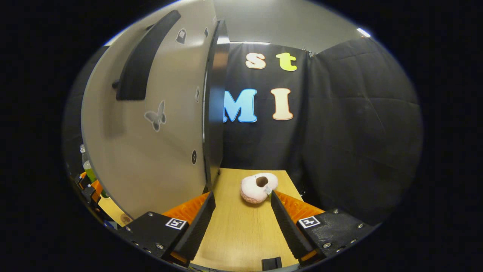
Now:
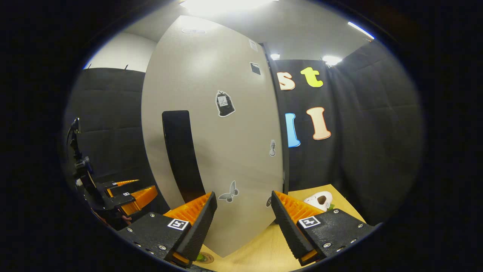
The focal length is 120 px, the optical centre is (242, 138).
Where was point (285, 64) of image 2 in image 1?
[262, 47]
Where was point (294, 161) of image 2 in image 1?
[249, 138]
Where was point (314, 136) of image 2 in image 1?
[274, 116]
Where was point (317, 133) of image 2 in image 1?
[278, 113]
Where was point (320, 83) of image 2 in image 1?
[294, 68]
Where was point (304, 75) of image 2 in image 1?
[278, 58]
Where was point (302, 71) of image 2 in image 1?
[277, 55]
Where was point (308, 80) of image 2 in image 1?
[281, 63]
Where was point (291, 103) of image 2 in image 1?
[257, 80]
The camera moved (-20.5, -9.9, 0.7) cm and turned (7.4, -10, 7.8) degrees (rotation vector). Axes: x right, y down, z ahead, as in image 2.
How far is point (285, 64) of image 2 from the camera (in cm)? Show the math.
Same point in image 1: (262, 47)
Lens distortion: too large to triangulate
Depth by eye: about 92.0 cm
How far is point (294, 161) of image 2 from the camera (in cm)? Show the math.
Same point in image 1: (249, 138)
Lens distortion: too large to triangulate
Depth by eye: about 83.5 cm
